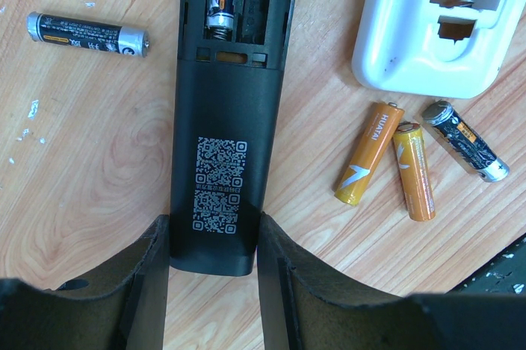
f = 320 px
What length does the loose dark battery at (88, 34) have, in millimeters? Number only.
44

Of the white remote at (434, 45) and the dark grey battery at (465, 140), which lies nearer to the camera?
white remote

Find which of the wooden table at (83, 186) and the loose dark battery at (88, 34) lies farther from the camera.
wooden table

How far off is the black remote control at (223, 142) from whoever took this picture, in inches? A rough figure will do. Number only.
5

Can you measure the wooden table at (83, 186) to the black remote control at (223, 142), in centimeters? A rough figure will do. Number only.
7

